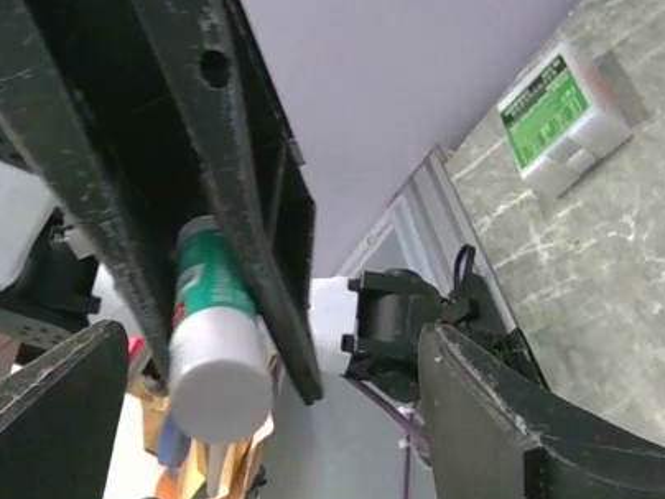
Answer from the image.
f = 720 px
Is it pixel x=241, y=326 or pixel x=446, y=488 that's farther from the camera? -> pixel x=241, y=326
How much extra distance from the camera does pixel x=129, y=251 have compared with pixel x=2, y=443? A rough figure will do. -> approx. 81mm
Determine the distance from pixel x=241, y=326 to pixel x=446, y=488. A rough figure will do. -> approx. 53mm
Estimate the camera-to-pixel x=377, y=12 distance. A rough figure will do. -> approx. 702mm
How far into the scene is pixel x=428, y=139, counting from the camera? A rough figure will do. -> approx. 805mm
